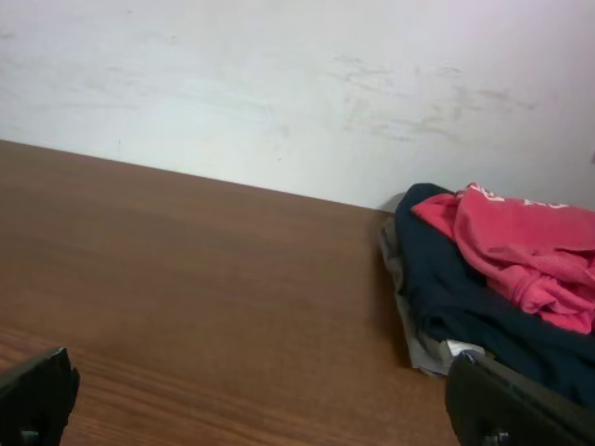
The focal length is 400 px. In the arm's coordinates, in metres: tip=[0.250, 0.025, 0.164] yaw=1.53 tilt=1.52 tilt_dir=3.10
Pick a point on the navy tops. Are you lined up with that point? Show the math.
Navy tops: at (462, 297)
Spot straight below the gripper: below the picture
Offset right in the picture ~ 0.174 m
Offset up in the picture ~ 0.192 m
Picture right, in the arm's axes = (cos(yaw), sin(yaw)) = (cos(1.53), sin(1.53)) = (0.041, 0.999)
Picture up, in the arm's axes = (-sin(yaw), cos(yaw)) = (-0.999, 0.041)
Move = offset right * picture right + offset up * picture up = 0.174 * (0.041, 0.999) + 0.192 * (-0.999, 0.041) = (-0.185, 0.182) m
Goal = tip + move = (0.250, 0.025) + (-0.185, 0.182) = (0.065, 0.207) m
Length of the move = sqrt((-0.185)**2 + 0.182**2) = 0.260 m
Lined up (within 0.02 m)? 0.260 >= 0.02, so no
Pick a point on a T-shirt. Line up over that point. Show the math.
T-shirt: at (549, 253)
Spot straight below the gripper: below the picture
Offset right in the picture ~ 0.260 m
Offset up in the picture ~ 0.230 m
Picture right, in the arm's axes = (cos(yaw), sin(yaw)) = (cos(1.53), sin(1.53)) = (0.041, 0.999)
Picture up, in the arm's axes = (-sin(yaw), cos(yaw)) = (-0.999, 0.041)
Move = offset right * picture right + offset up * picture up = 0.260 * (0.041, 0.999) + 0.230 * (-0.999, 0.041) = (-0.219, 0.269) m
Goal = tip + move = (0.250, 0.025) + (-0.219, 0.269) = (0.031, 0.294) m
Length of the move = sqrt((-0.219)**2 + 0.269**2) = 0.347 m
Lined up before moving (within 0.02 m)? 0.347 >= 0.02, so no
